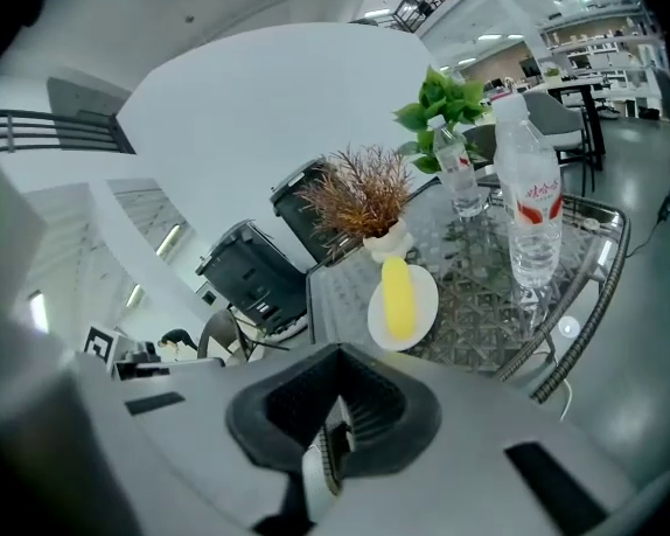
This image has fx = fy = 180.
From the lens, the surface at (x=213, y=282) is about 136 centimeters away.
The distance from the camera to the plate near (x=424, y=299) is 26 centimeters.
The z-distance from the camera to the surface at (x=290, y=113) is 136 centimeters.
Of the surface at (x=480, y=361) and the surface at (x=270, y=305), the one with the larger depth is the surface at (x=270, y=305).
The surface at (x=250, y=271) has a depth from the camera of 134 centimeters.
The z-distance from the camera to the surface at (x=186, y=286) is 135 centimeters.
